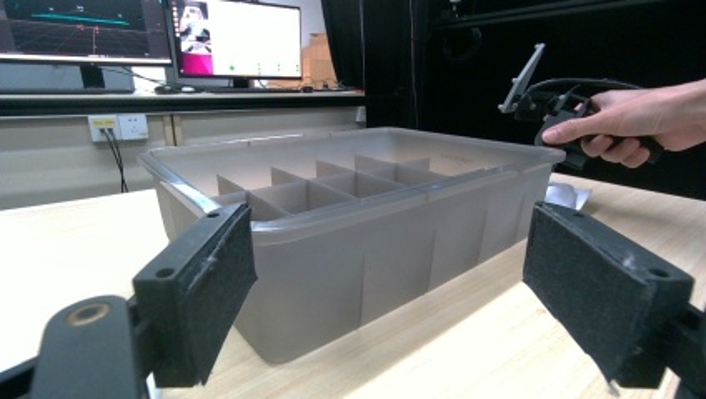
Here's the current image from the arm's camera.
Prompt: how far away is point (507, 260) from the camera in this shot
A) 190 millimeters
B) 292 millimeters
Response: B)

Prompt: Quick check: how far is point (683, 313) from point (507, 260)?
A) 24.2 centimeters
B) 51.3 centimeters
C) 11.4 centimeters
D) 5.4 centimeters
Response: A)

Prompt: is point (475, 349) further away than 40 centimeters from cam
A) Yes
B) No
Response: B)

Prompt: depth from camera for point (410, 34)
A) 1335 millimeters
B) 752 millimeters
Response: A)

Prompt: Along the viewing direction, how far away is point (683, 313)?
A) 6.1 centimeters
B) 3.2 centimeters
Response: A)

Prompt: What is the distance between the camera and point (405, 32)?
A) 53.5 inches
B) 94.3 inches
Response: A)

